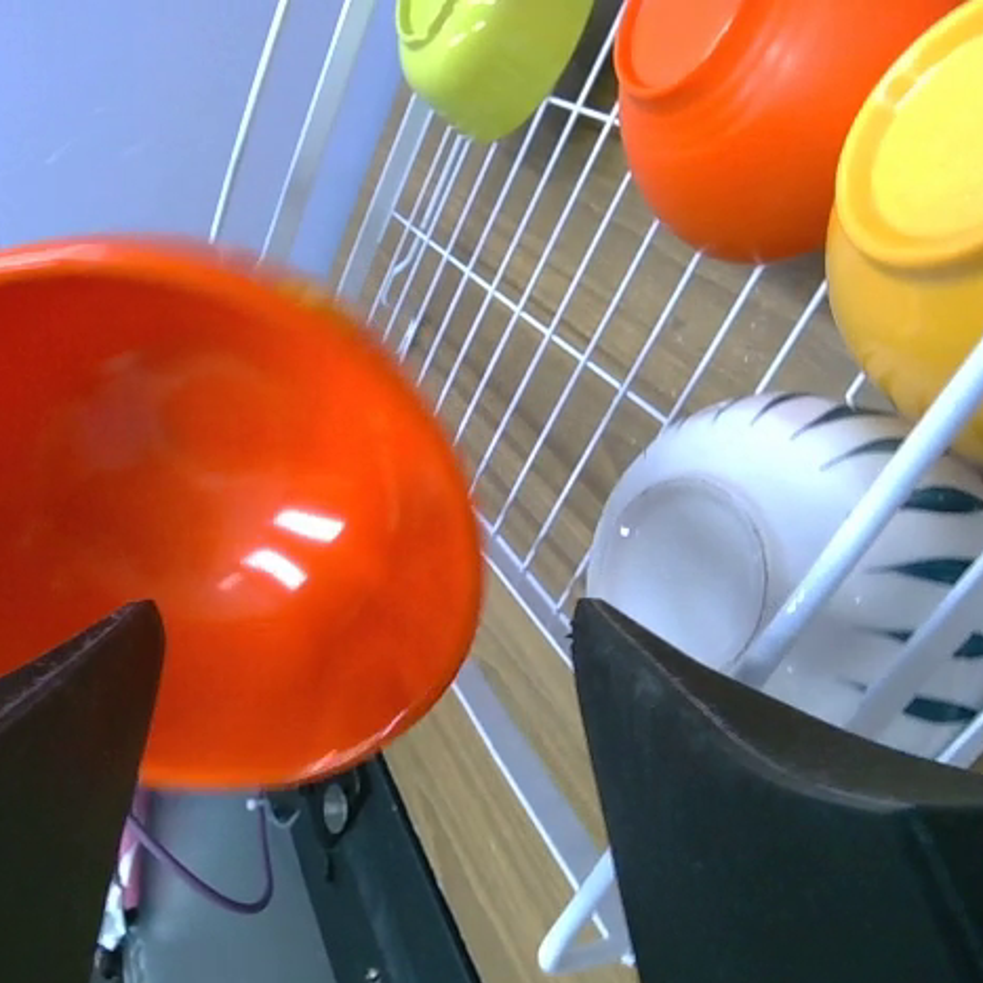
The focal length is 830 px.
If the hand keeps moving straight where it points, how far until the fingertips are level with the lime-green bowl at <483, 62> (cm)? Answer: 29.8 cm
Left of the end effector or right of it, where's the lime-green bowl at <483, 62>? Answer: right
